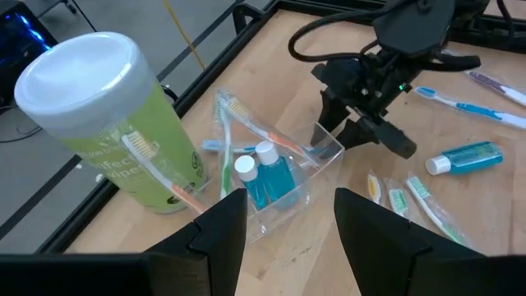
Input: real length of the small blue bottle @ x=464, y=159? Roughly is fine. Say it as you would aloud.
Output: ten centimetres
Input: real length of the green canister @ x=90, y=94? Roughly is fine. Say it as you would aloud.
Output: twenty-one centimetres
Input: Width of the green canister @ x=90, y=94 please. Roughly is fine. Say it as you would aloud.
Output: ten centimetres
